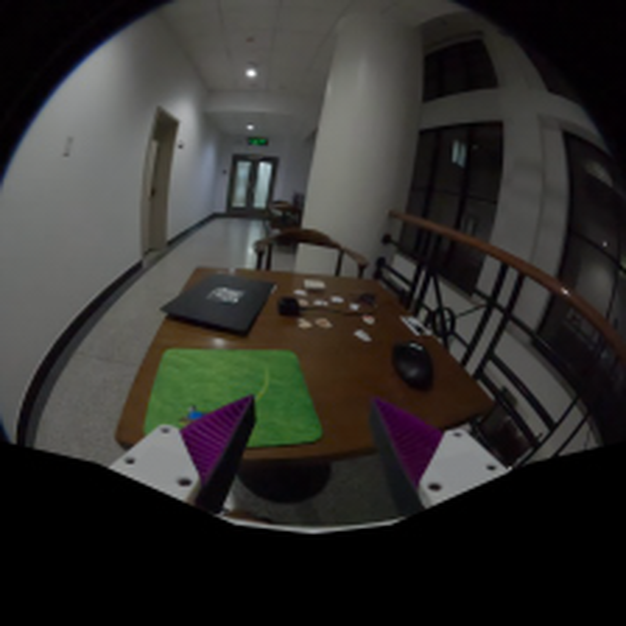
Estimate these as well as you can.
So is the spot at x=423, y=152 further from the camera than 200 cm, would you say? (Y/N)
Y
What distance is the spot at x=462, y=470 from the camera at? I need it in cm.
~6.6 cm
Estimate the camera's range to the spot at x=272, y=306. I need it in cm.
~63.6 cm
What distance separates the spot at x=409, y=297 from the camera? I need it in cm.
~143.4 cm
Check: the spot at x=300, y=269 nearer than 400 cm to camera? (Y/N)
Y
